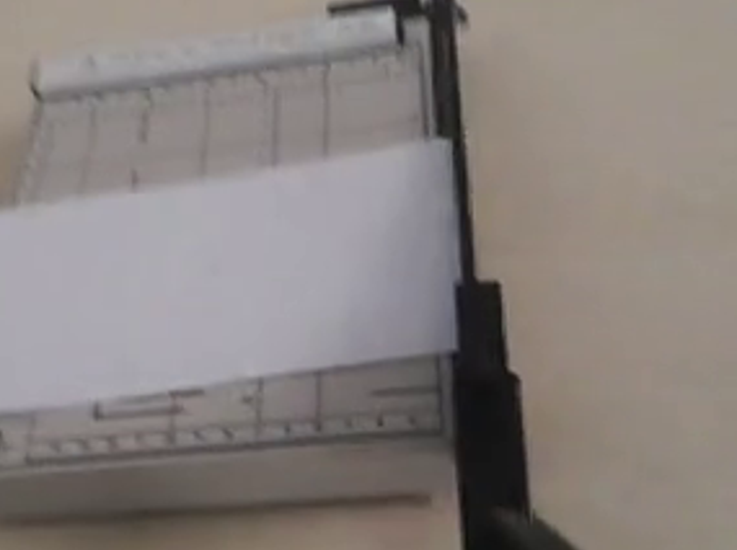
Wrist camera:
Depth estimate for the spot at pixel <459, 200>, please. [cm] Answer in a sentence.
=> The camera is 46.8 cm from the spot at pixel <459, 200>.
What is the distance between the camera and the spot at pixel <652, 427> (cm)? Answer in a sentence.
=> The camera is 44.5 cm from the spot at pixel <652, 427>.
What's the distance between the spot at pixel <655, 182> and the spot at pixel <270, 321> (cm)? Answer in a sentence.
=> I get 17.2 cm.
which one closer to camera, the spot at pixel <270, 321> or the spot at pixel <655, 182>? Answer in a sentence.
=> The spot at pixel <270, 321> is in front.
